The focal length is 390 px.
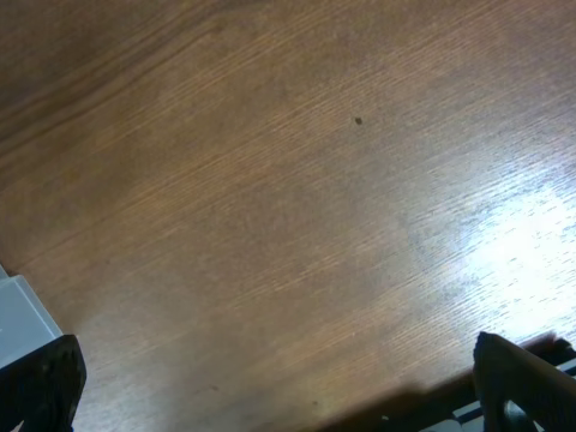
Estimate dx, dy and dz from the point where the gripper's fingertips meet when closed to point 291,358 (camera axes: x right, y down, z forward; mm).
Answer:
(7, 77, 211)

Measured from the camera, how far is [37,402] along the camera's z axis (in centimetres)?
7.6

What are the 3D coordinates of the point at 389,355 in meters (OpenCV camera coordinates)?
(0.078, 0.109, 0.306)

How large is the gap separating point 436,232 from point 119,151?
0.774 ft

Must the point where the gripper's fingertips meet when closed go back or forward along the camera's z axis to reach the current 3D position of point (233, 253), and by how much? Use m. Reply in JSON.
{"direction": "forward", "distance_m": 0.195}

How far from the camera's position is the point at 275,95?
0.878 feet

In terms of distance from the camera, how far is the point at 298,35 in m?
0.260

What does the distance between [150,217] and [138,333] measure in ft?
0.309

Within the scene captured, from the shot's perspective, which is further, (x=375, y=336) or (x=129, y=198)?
(x=375, y=336)

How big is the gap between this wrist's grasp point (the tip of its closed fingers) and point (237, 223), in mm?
195

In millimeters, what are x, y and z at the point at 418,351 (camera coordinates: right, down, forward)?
(100, 104, 306)

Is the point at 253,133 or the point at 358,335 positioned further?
the point at 358,335

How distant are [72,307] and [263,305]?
151 mm

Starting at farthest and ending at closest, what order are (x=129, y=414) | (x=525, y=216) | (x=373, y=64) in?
1. (x=129, y=414)
2. (x=525, y=216)
3. (x=373, y=64)

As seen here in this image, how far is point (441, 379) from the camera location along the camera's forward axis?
0.311 m

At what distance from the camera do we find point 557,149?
27.6 cm

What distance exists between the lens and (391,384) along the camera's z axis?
31.1 cm

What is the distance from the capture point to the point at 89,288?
29.5 centimetres

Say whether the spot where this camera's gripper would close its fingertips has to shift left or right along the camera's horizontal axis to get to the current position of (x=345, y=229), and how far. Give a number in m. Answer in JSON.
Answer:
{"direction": "right", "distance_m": 0.046}

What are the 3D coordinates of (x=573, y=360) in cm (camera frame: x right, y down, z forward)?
(20.8, 10.5, 29.2)

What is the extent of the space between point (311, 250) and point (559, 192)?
0.589 ft

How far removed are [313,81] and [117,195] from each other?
0.535 feet

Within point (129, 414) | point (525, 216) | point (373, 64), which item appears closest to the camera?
point (373, 64)

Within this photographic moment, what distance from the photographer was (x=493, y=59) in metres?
0.264

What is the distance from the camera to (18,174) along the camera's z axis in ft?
0.908

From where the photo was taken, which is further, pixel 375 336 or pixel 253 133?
pixel 375 336

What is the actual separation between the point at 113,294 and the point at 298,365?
0.155m
